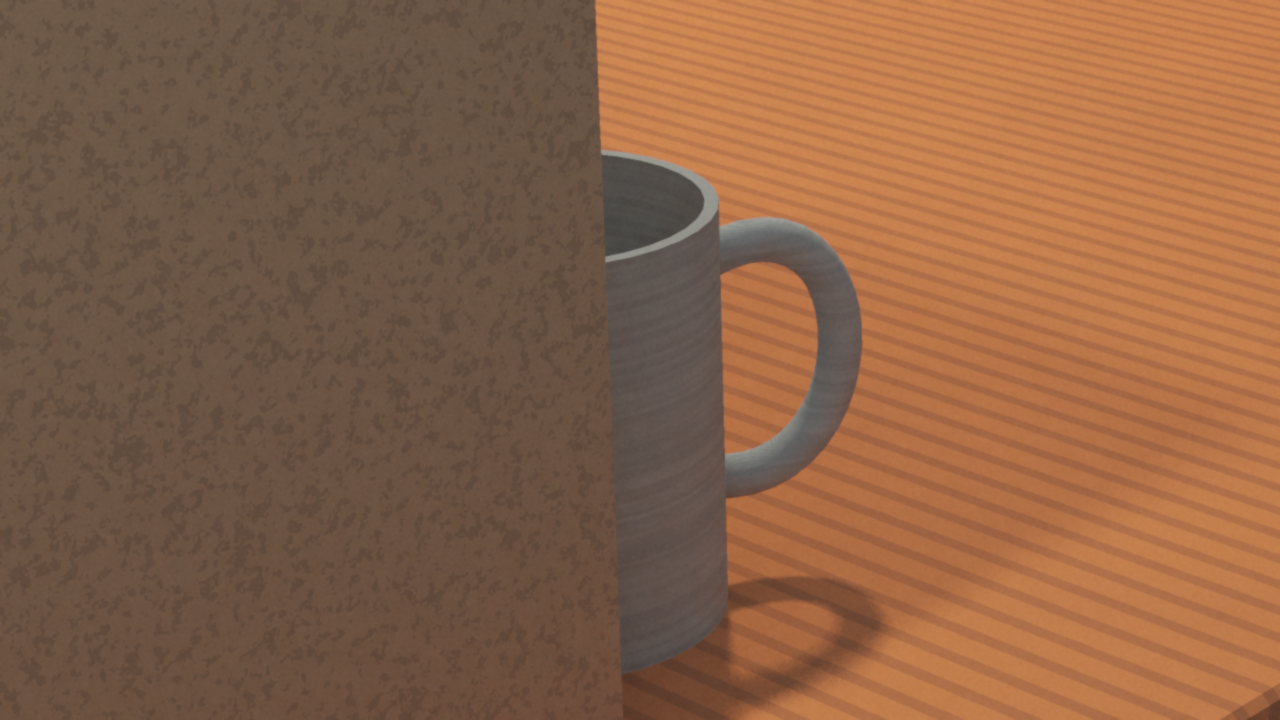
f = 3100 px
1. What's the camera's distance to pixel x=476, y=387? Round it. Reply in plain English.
The distance between the lens and pixel x=476, y=387 is 56cm.
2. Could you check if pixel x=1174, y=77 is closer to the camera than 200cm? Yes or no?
Yes
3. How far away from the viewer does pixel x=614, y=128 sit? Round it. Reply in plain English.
In camera coordinates, pixel x=614, y=128 has a depth of 101cm.
